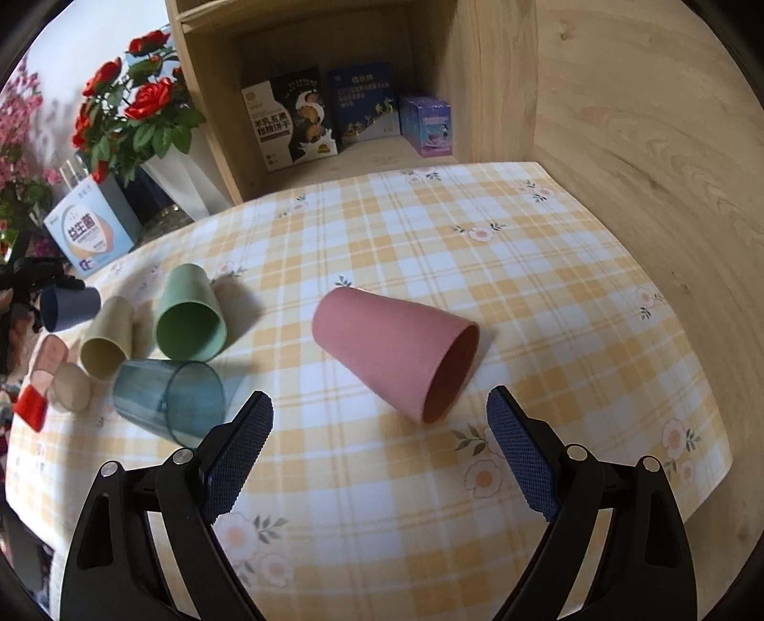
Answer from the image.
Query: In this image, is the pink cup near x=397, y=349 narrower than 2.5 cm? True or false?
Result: false
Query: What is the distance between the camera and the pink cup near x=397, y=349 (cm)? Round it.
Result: approx. 16 cm
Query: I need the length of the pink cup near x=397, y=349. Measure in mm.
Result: approx. 116 mm
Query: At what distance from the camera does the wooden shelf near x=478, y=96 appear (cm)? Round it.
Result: approx. 35 cm
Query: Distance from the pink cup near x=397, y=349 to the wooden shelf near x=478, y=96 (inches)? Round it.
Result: approx. 17 in
